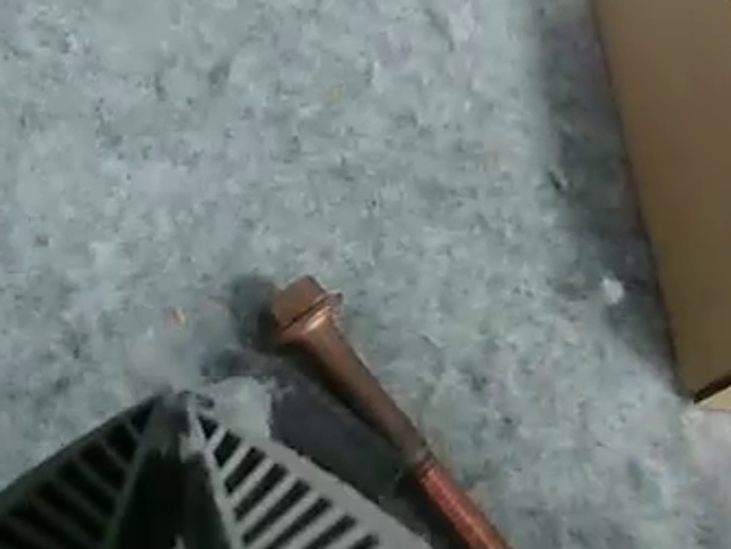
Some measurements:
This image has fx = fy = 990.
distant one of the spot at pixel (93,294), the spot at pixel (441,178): the spot at pixel (441,178)
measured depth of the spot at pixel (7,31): 23.1 cm
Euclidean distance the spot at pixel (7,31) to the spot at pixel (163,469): 15.1 cm
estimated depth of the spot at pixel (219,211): 22.9 cm
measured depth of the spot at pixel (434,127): 27.4 cm
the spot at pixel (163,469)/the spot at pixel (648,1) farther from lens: the spot at pixel (648,1)
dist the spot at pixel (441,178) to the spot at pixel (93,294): 10.3 cm
